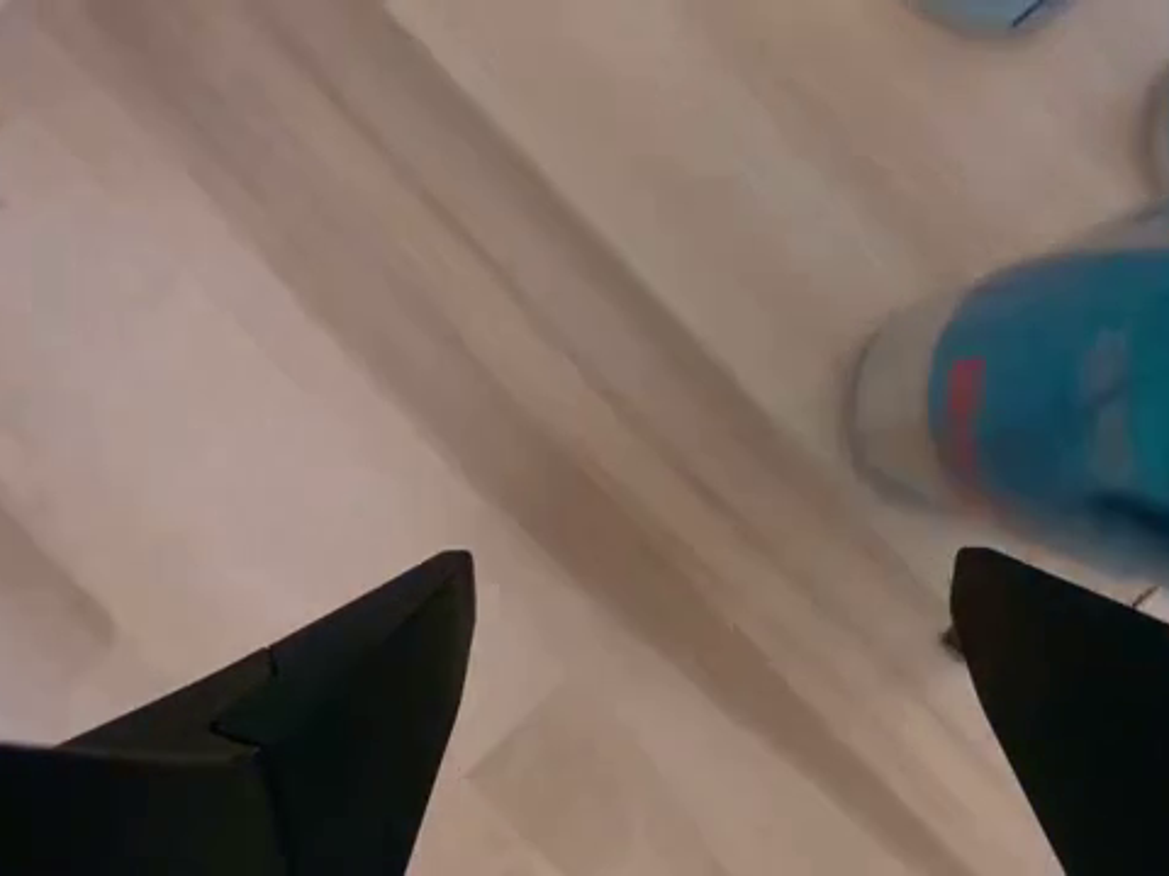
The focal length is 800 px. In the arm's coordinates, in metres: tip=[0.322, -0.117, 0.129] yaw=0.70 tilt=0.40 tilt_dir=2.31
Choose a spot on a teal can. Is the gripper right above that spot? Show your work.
Teal can: pixel (1094, 402)
Spot straight below the gripper: (690, 515)
Gap right in the picture ≈ 0.048 m
Gap up in the picture ≈ 0.023 m
Picture right, in the arm's axes = (cos(yaw), sin(yaw)) = (cos(0.70), sin(0.70)) = (0.765, 0.644)
Picture up, in the arm's axes = (-sin(yaw), cos(yaw)) = (-0.644, 0.765)
Move = gap right * picture right + gap up * picture up = 0.048 * (0.765, 0.644) + 0.023 * (-0.644, 0.765) = (0.022, 0.049) m
Goal = tip + move = (0.322, -0.117) + (0.022, 0.049) = (0.344, -0.068) m
Length of the move = sqrt(0.022^2 + 0.049^2) = 0.054 m
Lined up (within 0.02 m)? 0.054 >= 0.02, so no
